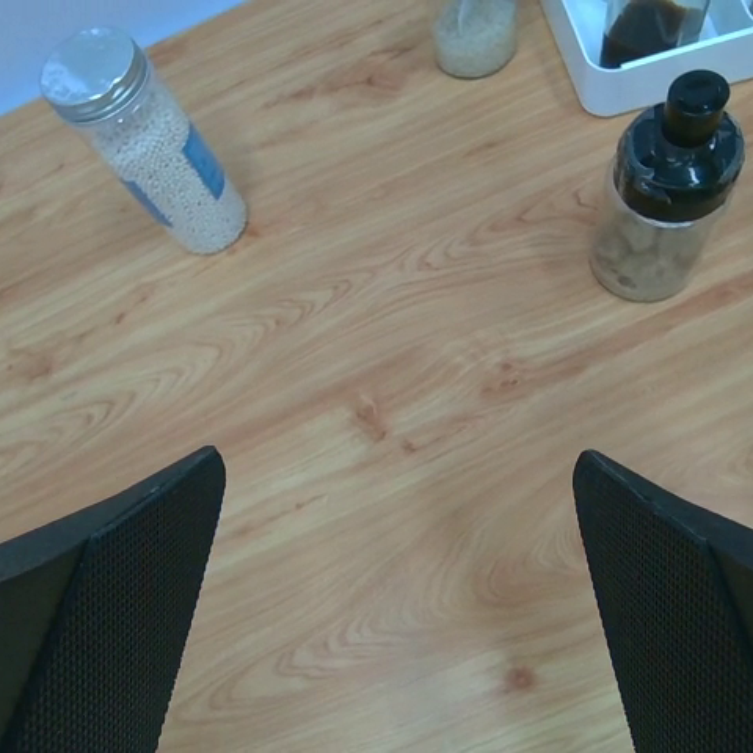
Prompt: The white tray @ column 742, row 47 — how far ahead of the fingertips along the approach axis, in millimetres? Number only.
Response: 341

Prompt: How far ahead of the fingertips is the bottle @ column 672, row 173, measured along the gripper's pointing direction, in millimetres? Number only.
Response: 178

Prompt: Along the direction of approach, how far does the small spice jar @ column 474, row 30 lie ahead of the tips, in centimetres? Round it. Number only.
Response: 39

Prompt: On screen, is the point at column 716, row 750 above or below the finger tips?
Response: below

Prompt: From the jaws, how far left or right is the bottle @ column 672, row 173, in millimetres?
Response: right 126

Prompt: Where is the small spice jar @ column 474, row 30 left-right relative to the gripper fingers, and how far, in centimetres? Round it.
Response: right 5

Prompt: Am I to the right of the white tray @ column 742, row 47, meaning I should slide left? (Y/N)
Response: N

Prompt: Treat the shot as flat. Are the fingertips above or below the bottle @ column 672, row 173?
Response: below

